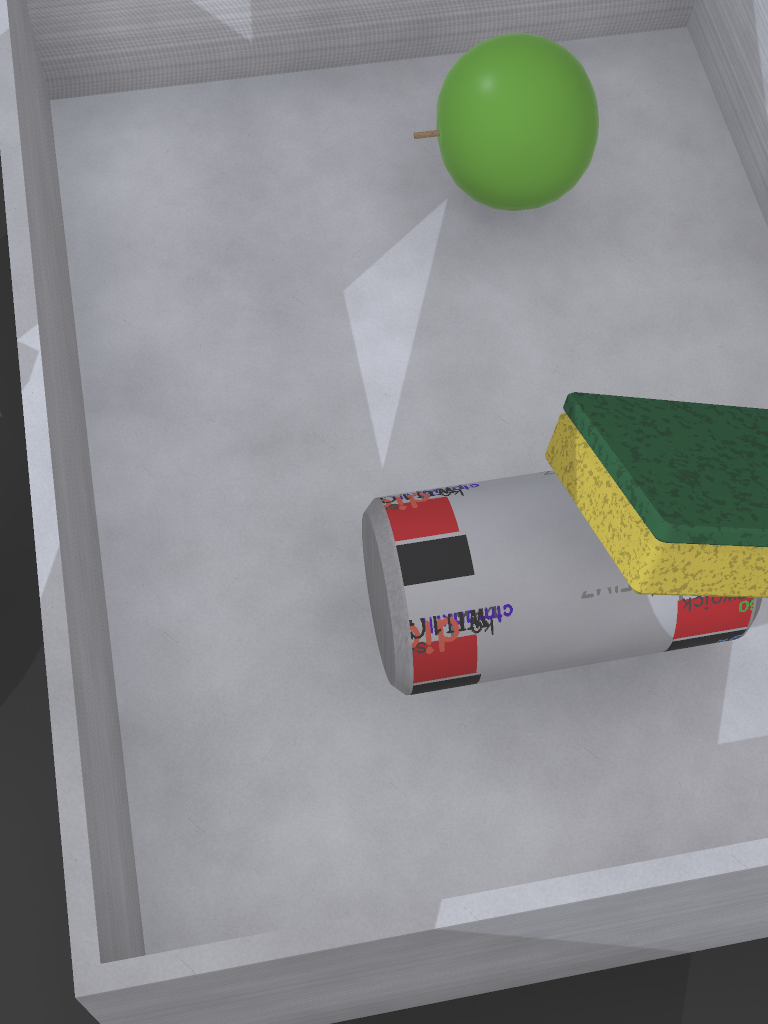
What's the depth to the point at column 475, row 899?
~338 mm.

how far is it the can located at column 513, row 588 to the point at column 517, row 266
~184 mm.

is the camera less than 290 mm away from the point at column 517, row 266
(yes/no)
No.

